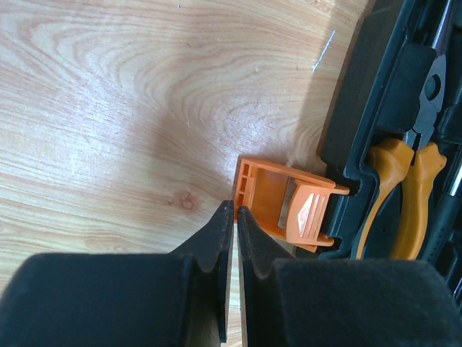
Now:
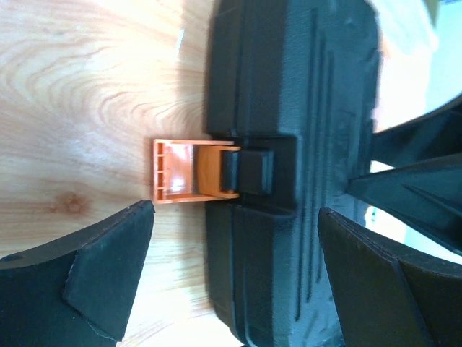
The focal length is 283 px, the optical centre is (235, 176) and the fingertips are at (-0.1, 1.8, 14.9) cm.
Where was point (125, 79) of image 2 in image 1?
[256, 89]
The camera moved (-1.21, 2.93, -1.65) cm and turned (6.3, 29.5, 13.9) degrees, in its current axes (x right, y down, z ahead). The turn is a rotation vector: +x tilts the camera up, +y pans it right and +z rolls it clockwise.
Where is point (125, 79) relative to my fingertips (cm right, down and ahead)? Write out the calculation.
Match in image 1: (256, 89)
Lens distortion: small
Without the rotation = (256, 89) rotated by (-6.3, -29.5, -13.9) degrees = (84, 131)
Shift in y = 131 - 79 = 52 px
Pixels from centre = 131 - 176 = -45 px
Depth = (focal length · move down - pixels from centre · move ahead) / shift = (283 · 2.93 - (-45) · (-1.65)) / 52 = (829.19 - 74.25) / 52 = 754.94 / 52 = 14.5 cm
Right of the camera = (x - centre x) · depth / focal length = (125 - 235) · 14.5 / 283 = -5.6 cm
Down from the camera = (y - centre y) · depth / focal length = (79 - 176) · 14.5 / 283 = -5.0 cm
From the fingertips = (right, down, depth) - fingertips = (-5.6, -5.0, 14.5) - (-0.1, 1.8, 14.9) = (-5.5, -6.8, -0.4) cm
Between the fingers? no
